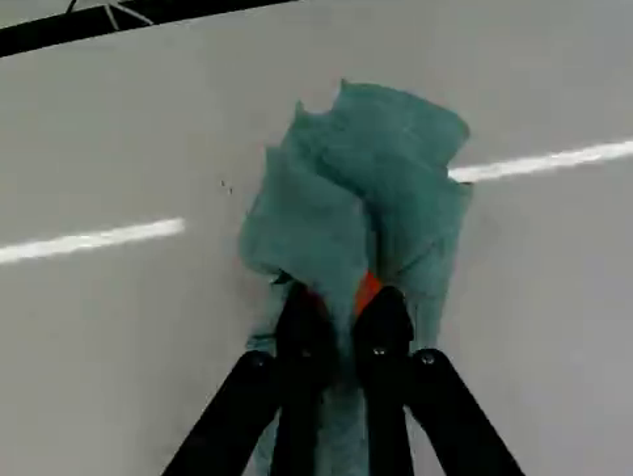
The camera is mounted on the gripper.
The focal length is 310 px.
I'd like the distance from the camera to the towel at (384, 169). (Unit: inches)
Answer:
5.7
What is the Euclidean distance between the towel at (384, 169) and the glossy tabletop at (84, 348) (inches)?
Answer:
8.6
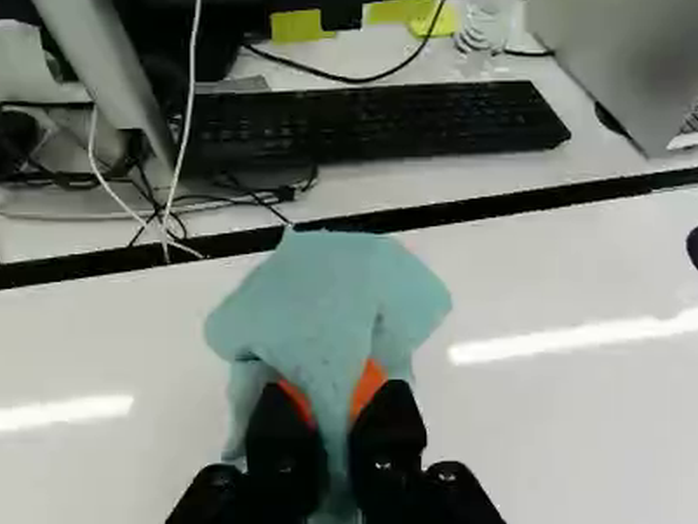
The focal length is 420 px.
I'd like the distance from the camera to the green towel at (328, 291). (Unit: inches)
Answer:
5.7
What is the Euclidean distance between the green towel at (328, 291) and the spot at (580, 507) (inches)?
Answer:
11.5
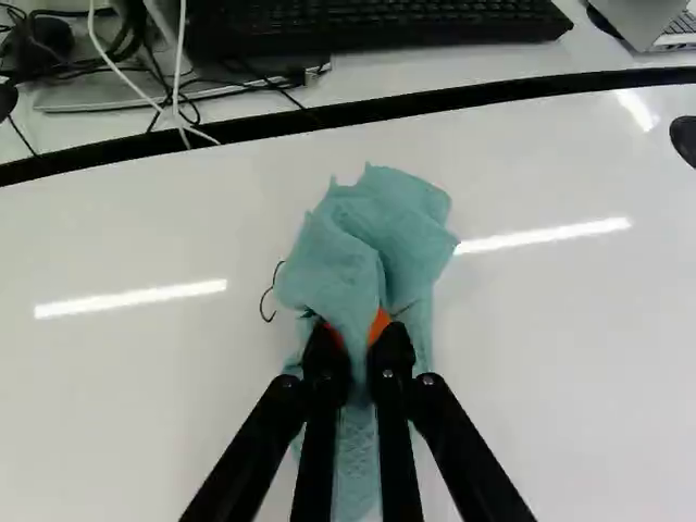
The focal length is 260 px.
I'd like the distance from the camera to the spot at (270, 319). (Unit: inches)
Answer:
8.4
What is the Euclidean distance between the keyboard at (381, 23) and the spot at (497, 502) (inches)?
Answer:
15.8
